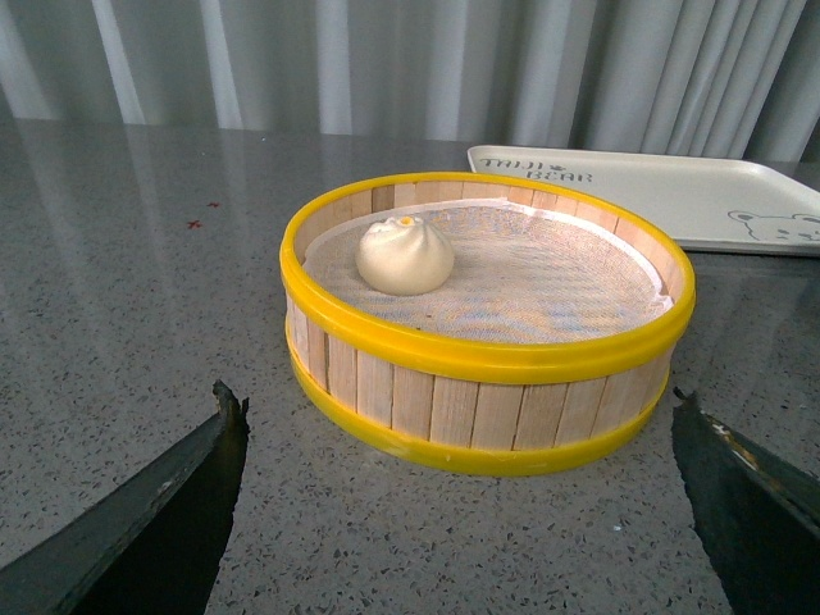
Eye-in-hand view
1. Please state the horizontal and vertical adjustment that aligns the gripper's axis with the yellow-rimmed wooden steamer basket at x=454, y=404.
0.9 centimeters to the right; 6.4 centimeters down
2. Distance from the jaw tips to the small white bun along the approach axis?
18.7 centimeters
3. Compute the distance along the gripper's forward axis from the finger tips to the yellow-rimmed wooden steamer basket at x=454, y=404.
8.2 centimeters
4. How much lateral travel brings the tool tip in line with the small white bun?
1.1 centimeters to the left
